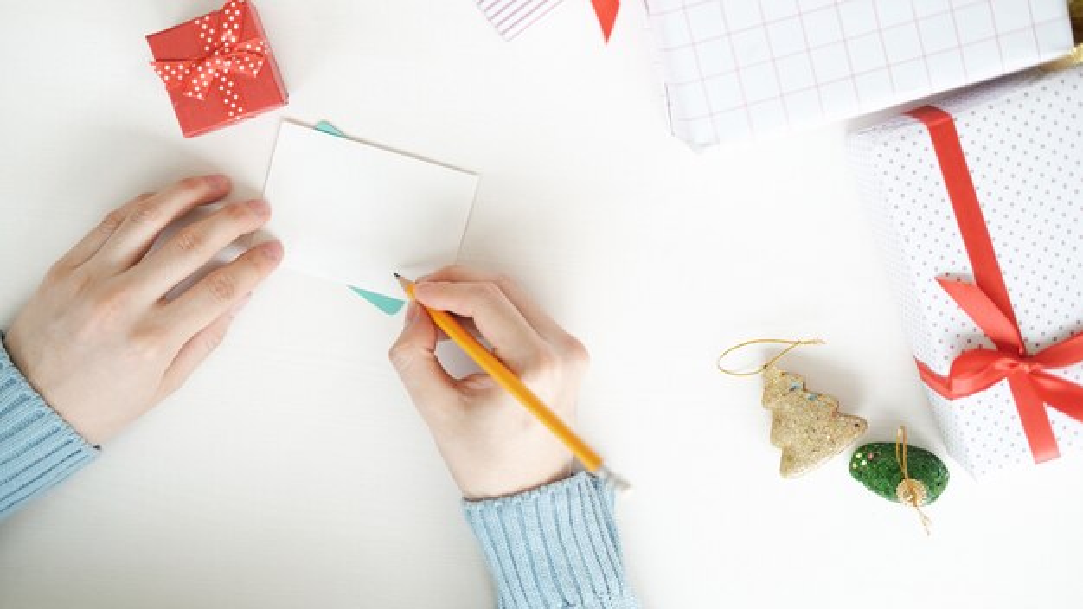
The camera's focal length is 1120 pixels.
<question>What length does the gold glitter christmas tree ornament at (x=800, y=414) have? Use a full sentence.</question>
<answer>Based on the photo, the length of the gold glitter christmas tree ornament at (x=800, y=414) is estimated at 7.7 cm.</answer>
<question>Give me the width of the orange pencil at (x=516, y=388), please. Use a full sentence.</question>
<answer>Edge to edge, the orange pencil at (x=516, y=388) spans 0.8 cm.</answer>
<question>Of the orange pencil at (x=516, y=388) and the blank white card at (x=364, y=210), which sits deeper in the scene? Use a full sentence.</question>
<answer>Out of the orange pencil at (x=516, y=388) and the blank white card at (x=364, y=210), the one further from the camera is the blank white card.</answer>
<question>Estimate the actual length of the blank white card at (x=364, y=210). Use a full sentence.</question>
<answer>Measured end to end, the blank white card at (x=364, y=210) is approximately 10.9 cm.</answer>
